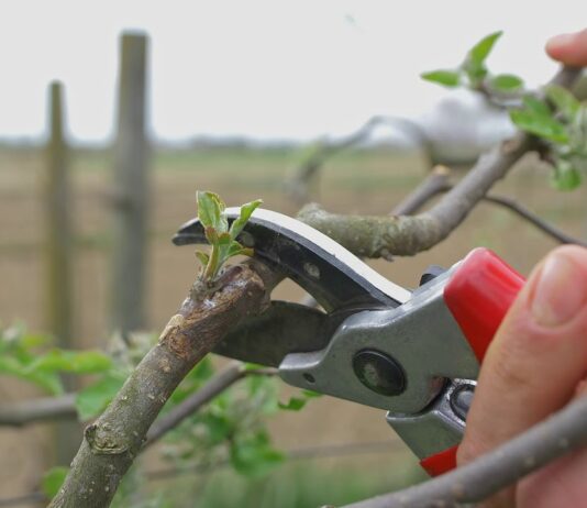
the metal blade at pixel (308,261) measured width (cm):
1.5
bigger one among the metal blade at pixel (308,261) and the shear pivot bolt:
metal blade
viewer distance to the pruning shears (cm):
34.8
